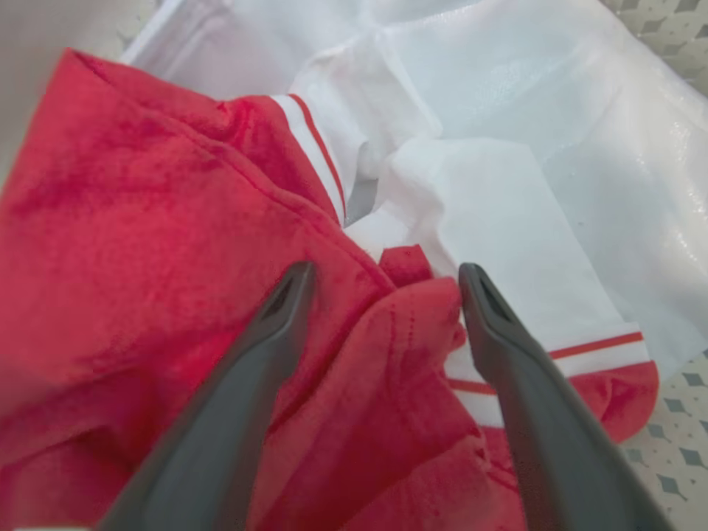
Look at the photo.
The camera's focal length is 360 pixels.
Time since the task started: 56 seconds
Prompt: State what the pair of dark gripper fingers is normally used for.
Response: Grasping and holding objects.

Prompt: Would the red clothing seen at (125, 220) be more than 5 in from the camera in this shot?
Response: No.

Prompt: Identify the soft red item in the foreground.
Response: It is a piece of red fabric that looks like clothing.

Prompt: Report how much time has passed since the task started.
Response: 56 seconds have passed since the task started.

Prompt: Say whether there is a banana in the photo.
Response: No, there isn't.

